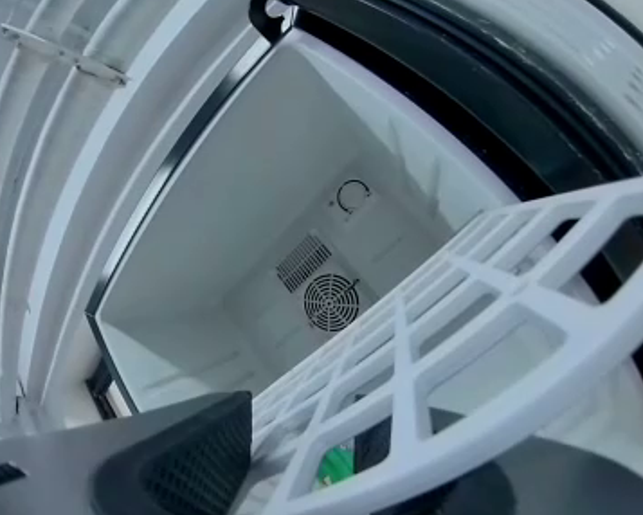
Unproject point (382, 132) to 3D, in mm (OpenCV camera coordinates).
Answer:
(48, -96, 196)

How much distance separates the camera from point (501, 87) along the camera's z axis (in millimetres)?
92

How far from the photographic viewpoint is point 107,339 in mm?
259

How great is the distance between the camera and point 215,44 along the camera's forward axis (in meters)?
0.783

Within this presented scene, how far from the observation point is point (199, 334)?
0.370m

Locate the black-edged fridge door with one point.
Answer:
(575, 62)

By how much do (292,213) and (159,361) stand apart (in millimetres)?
269

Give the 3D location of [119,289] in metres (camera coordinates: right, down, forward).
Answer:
(-0.227, 0.035, 0.258)

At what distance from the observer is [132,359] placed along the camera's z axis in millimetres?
266

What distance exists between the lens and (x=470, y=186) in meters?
0.144

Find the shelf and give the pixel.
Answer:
[521,296]

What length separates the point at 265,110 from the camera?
0.701ft

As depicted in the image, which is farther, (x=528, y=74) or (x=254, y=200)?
(x=254, y=200)

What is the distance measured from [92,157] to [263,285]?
3.052 feet

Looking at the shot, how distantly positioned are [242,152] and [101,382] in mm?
2088

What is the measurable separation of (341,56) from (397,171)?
13.1cm

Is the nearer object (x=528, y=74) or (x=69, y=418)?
(x=528, y=74)

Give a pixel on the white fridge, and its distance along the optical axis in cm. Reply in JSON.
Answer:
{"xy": [341, 207], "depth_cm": 37.3}

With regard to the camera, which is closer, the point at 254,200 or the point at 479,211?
the point at 479,211

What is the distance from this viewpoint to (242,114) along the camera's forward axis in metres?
0.204
